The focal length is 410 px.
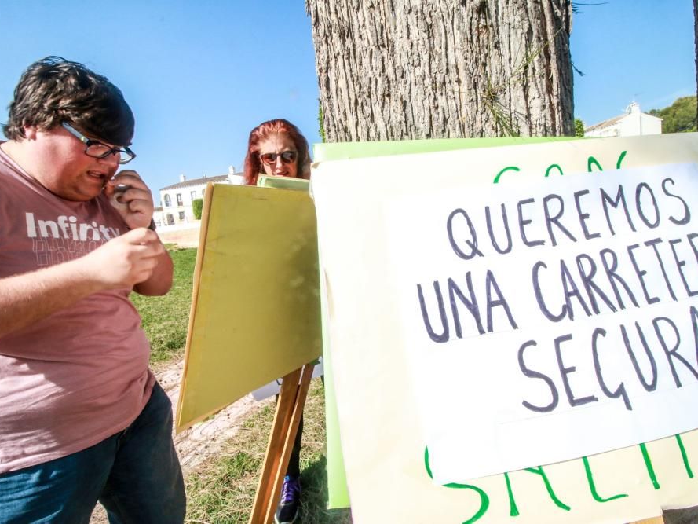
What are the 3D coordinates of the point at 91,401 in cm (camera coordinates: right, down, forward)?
(-71, 38, 115)

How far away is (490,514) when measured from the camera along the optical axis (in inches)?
26.3

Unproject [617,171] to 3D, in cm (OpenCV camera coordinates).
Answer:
(55, -18, 83)

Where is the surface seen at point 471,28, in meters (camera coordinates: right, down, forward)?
(0.31, -0.58, 1.03)

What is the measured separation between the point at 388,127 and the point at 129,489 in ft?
4.59

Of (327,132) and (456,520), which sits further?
(327,132)

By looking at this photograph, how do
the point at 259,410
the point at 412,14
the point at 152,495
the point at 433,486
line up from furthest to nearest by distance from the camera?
1. the point at 259,410
2. the point at 152,495
3. the point at 412,14
4. the point at 433,486

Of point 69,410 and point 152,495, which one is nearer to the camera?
point 69,410

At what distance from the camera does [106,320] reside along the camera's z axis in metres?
1.24

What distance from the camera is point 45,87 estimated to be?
1.16 m

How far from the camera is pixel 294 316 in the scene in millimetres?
1099

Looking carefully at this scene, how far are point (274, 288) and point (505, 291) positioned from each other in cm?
55

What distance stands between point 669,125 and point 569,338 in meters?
68.2

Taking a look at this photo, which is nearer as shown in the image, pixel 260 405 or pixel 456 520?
pixel 456 520

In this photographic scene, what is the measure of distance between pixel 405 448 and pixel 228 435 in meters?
2.87

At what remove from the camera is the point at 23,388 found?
1.04 metres

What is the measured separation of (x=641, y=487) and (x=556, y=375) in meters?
0.25

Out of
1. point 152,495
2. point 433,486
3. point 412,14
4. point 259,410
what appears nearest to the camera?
point 433,486

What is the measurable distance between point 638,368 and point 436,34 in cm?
88

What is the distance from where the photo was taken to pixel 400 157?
77cm

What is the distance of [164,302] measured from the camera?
8.63 metres

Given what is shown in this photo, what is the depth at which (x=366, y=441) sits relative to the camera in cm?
67

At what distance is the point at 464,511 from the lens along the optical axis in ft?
2.19
